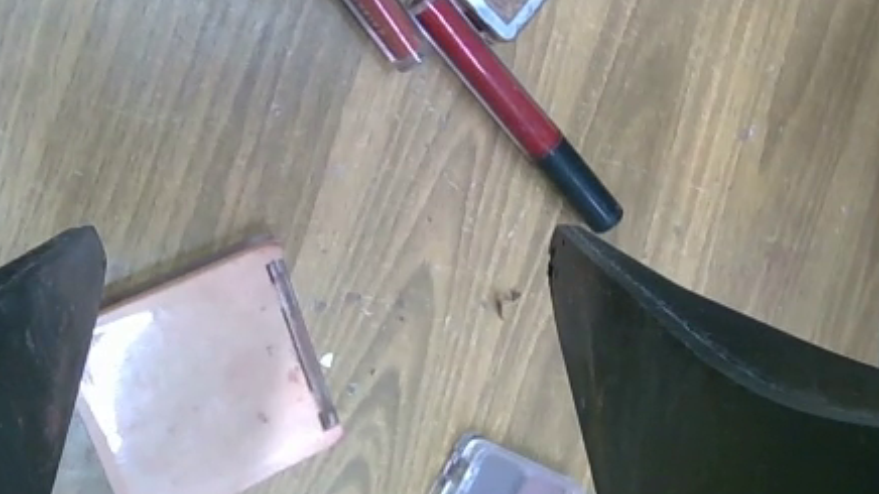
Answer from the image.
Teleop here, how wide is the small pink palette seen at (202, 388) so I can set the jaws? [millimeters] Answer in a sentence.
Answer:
The real width of the small pink palette seen at (202, 388) is roughly 64 mm.
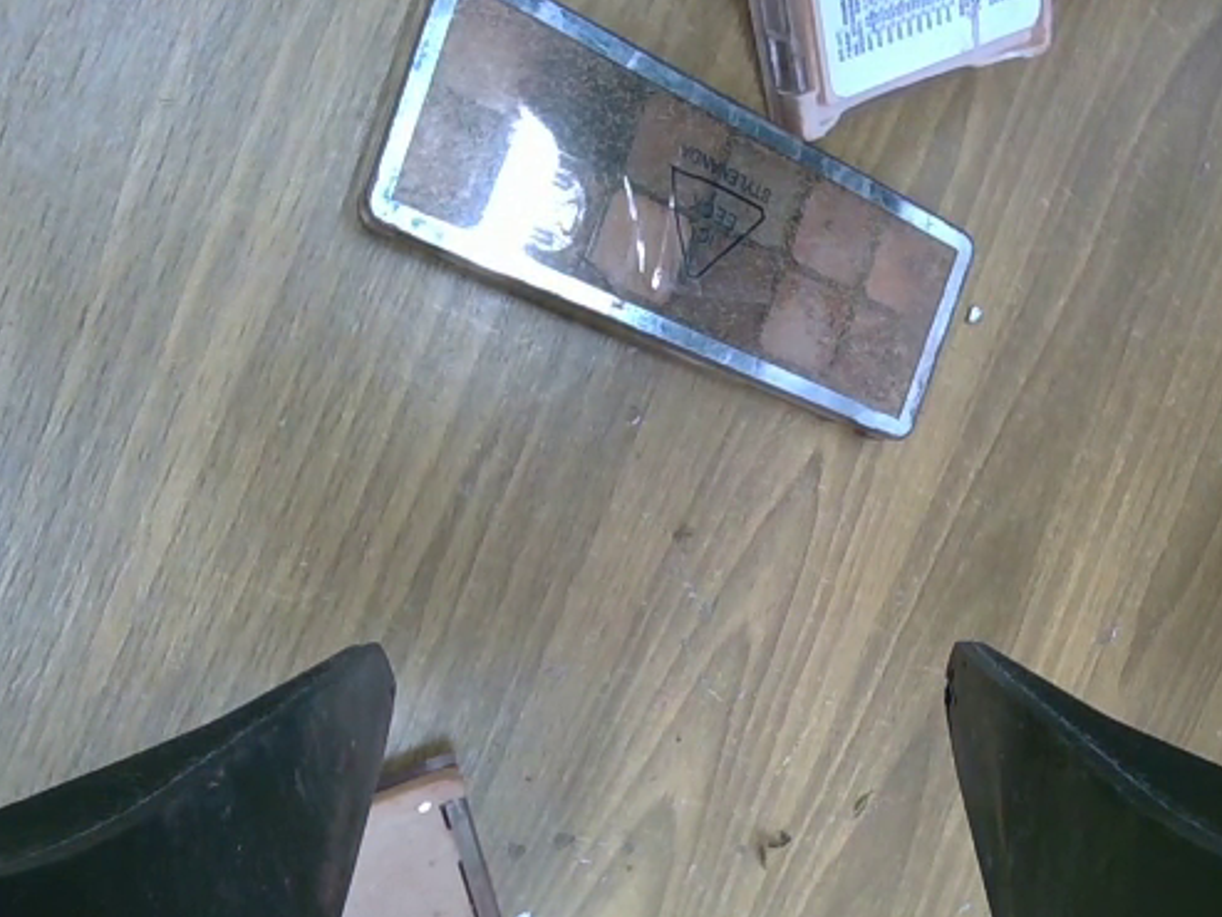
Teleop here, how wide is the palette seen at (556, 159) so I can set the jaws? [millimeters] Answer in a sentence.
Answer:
The real width of the palette seen at (556, 159) is roughly 51 mm.
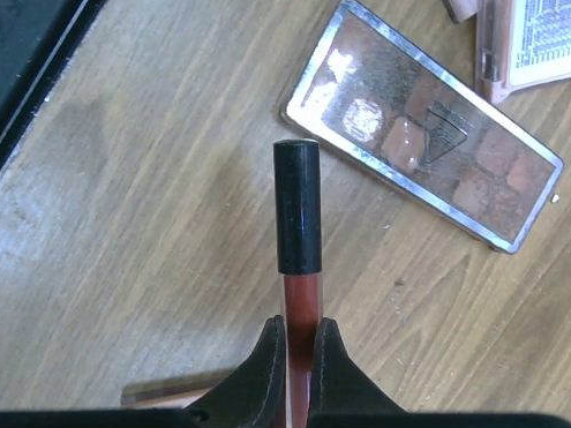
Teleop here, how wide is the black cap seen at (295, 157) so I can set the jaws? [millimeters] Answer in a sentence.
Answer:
The real width of the black cap seen at (295, 157) is roughly 13 mm.
